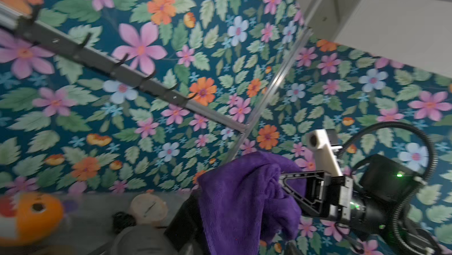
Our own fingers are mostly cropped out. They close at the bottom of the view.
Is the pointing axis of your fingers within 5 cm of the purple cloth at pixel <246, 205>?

No

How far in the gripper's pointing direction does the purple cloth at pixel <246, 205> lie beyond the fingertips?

Estimated 5.3 in.

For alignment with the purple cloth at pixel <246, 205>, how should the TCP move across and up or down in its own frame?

It's 0.2 in to the right and 4.0 in down in the gripper's frame.

